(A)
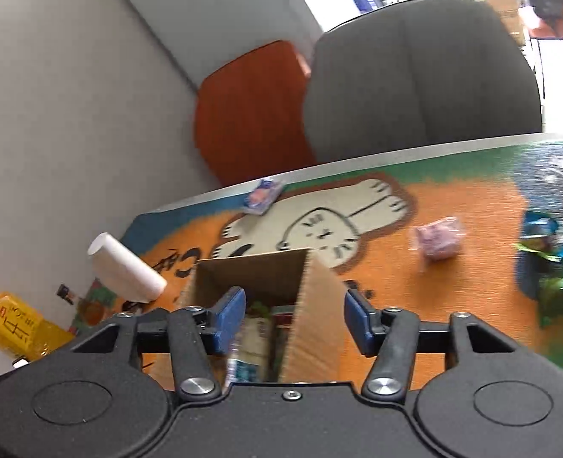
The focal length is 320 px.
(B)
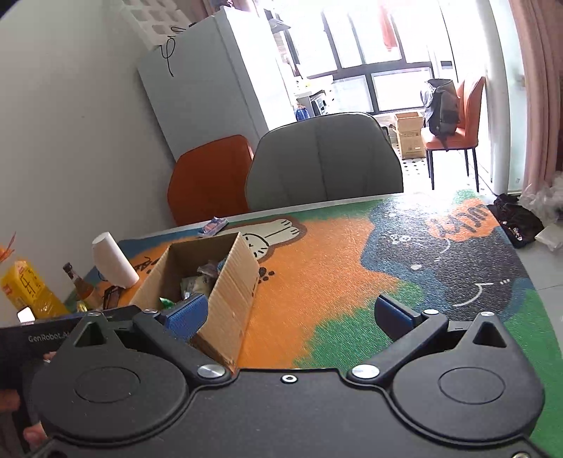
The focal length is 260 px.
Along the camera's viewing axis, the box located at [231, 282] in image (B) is 339 mm out.
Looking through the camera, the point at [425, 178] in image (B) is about 1951 mm away.
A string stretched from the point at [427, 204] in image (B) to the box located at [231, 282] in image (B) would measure 399 mm.
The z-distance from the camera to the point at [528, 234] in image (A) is 234 mm.
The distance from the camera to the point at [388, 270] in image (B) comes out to 373 mm.
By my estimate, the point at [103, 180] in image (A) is 808 mm from the camera.
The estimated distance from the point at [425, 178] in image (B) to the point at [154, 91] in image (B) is 2023 mm.
